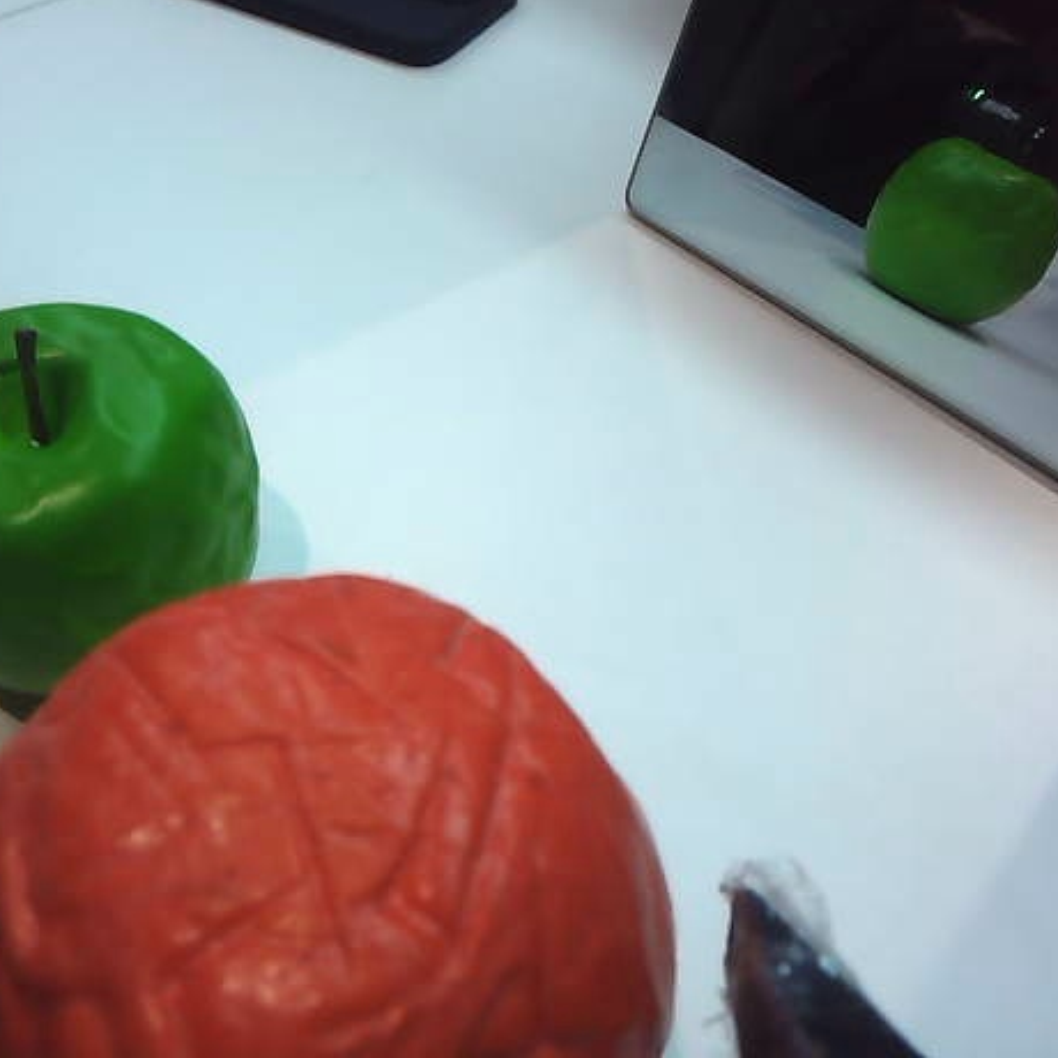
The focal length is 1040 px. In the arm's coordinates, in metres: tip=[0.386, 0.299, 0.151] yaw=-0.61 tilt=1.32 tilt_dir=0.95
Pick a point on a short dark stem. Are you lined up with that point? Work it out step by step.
Short dark stem: at (26, 339)
Where the gripper would land if it went straight down: (322, 909)
Error right in the image ≈ -0.066 m
Error up in the image ≈ 0.117 m
Image right, in the arm's axes = (cos(yaw), sin(yaw)) = (cos(-0.61), sin(-0.61)) = (0.820, -0.573)
Image up, in the arm's axes = (-sin(yaw), cos(yaw)) = (0.573, 0.820)
Move = error right * image right + error up * image up = -0.066 * (0.820, -0.573) + 0.117 * (0.573, 0.820) = (0.013, 0.134) m
Target = tip + move = (0.386, 0.299) + (0.013, 0.134) = (0.399, 0.433) m
Distance to move = sqrt(0.013^2 + 0.134^2) = 0.135 m
Lined up (within 0.02 m)? 0.135 >= 0.02, so no
